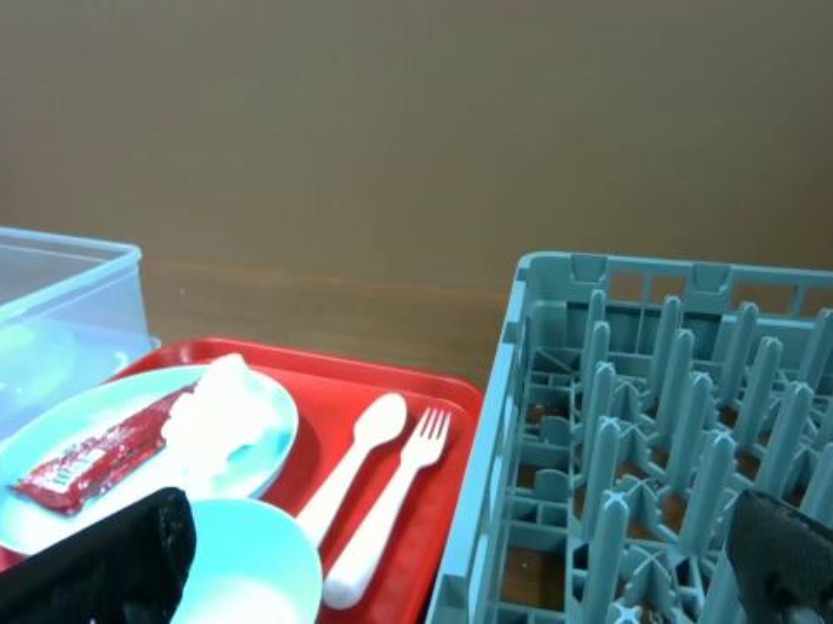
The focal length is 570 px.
Question: A crop window starts centred on the image; to bring it closer to the small pale blue bowl at pixel (255, 574), should it slide left or right?
Answer: Left

Question: In a horizontally flipped, selfie-style version of this photo, is the small pale blue bowl at pixel (255, 574) on the left or right?
Answer: Right

Question: Which direction, left or right, do you sweep the red sachet wrapper to get it closer to the gripper, as the camera sees it?
Answer: Right

